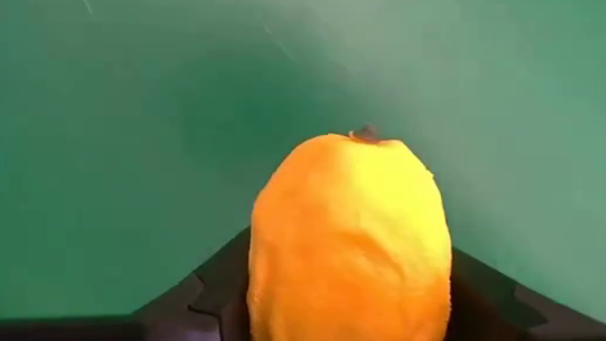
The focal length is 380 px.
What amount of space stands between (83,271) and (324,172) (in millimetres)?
165

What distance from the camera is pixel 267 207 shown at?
0.07 metres

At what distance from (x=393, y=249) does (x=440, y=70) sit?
12.4 cm

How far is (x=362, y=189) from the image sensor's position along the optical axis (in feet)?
0.22

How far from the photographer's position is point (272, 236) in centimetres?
7.1

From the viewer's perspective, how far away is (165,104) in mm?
162

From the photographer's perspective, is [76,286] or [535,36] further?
[76,286]

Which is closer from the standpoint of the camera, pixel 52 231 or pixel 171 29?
pixel 171 29

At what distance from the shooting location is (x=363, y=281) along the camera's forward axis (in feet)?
0.21

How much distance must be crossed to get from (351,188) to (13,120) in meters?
0.16

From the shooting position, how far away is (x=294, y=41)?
158 mm

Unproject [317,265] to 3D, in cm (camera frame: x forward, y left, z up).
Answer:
(6.6, -0.2, -1.7)

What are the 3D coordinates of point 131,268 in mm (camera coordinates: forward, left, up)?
(185, 83, -48)

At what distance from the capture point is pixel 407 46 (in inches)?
6.35

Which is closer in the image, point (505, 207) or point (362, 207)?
point (362, 207)

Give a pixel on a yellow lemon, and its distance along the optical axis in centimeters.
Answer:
(351, 260), 6.5 centimeters

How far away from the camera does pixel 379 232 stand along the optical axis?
0.07 m

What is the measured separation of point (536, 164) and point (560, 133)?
0.060ft
